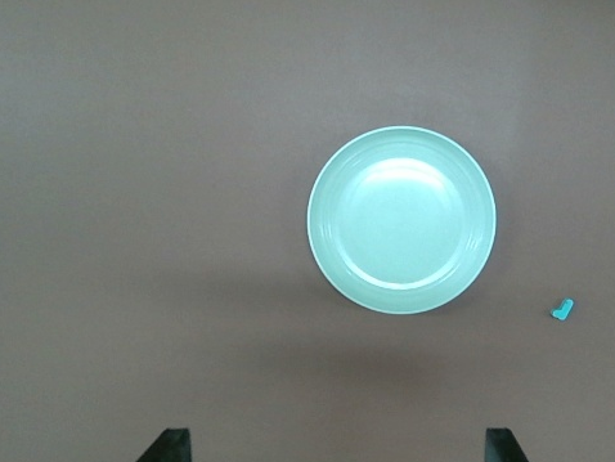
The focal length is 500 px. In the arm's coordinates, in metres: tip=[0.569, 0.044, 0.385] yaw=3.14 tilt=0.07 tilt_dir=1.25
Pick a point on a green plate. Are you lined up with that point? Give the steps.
Green plate: pixel (402, 205)
Going straight down, the gripper lands at: (368, 254)
Gap right in the image ≈ 0.037 m
Gap up in the image ≈ 0.052 m
Image right, in the arm's axes = (cos(yaw), sin(yaw)) = (cos(3.14), sin(3.14)) = (-1.000, 0.002)
Image up, in the arm's axes = (-sin(yaw), cos(yaw)) = (-0.002, -1.000)
Move = gap right × image right + gap up × image up = 0.037 × (-1.000, 0.002) + 0.052 × (-0.002, -1.000) = (-0.037, -0.052) m
Goal = tip + move = (0.569, 0.044) + (-0.037, -0.052) = (0.532, -0.008) m
Length of the move = √((-0.037)² + (-0.052)²) = 0.064 m
Lined up (within 0.02 m)? 0.064 ≥ 0.02, so no
